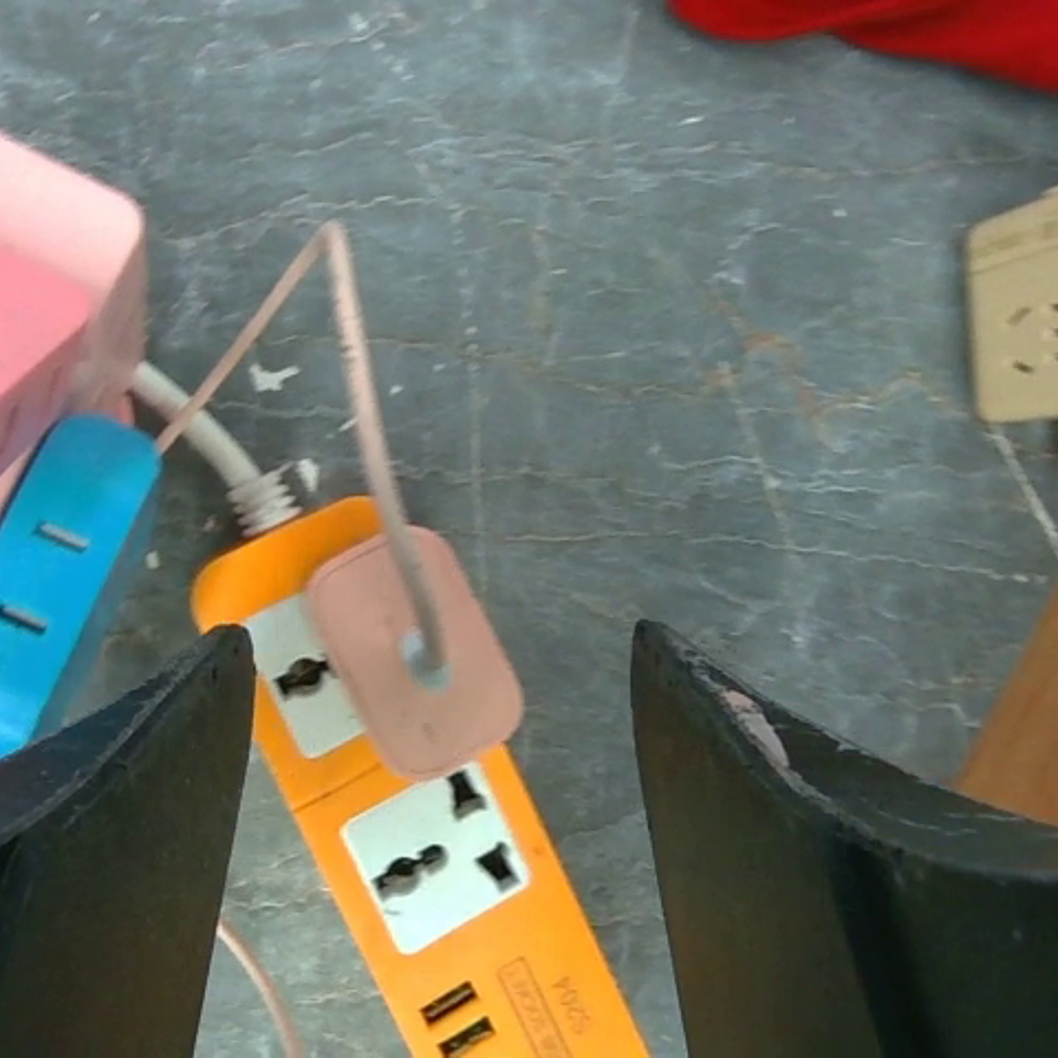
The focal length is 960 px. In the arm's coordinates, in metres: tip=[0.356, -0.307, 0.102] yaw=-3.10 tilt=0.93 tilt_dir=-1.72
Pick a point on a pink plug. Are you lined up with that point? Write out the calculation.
Pink plug: at (404, 644)
Spot straight below the gripper: (422, 644)
Offset right in the image ≈ -0.002 m
Offset up in the image ≈ 0.000 m
Image right, in the arm's axes = (cos(yaw), sin(yaw)) = (cos(-3.10), sin(-3.10)) = (-0.999, -0.042)
Image up, in the arm's axes = (-sin(yaw), cos(yaw)) = (0.042, -0.999)
Move = offset right × image right + offset up × image up = -0.002 × (-0.999, -0.042) + 0.000 × (0.042, -0.999) = (0.002, 0.000) m
Goal = tip + move = (0.356, -0.307) + (0.002, 0.000) = (0.358, -0.307) m
Length of the move = √(0.002² + 0.000²) = 0.002 m
Lined up (within 0.02 m)? 0.002 < 0.02, so yes
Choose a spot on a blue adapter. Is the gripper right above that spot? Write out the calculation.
Blue adapter: at (31, 585)
Spot straight below the gripper: (422, 644)
Offset right in the image ≈ -0.059 m
Offset up in the image ≈ 0.011 m
Image right, in the arm's axes = (cos(yaw), sin(yaw)) = (cos(-3.10), sin(-3.10)) = (-0.999, -0.042)
Image up, in the arm's axes = (-sin(yaw), cos(yaw)) = (0.042, -0.999)
Move = offset right × image right + offset up × image up = -0.059 × (-0.999, -0.042) + 0.011 × (0.042, -0.999) = (0.059, -0.009) m
Goal = tip + move = (0.356, -0.307) + (0.059, -0.009) = (0.415, -0.316) m
Length of the move = √(0.059² + (-0.009)²) = 0.060 m
Lined up (within 0.02 m)? 0.060 ≥ 0.02, so no
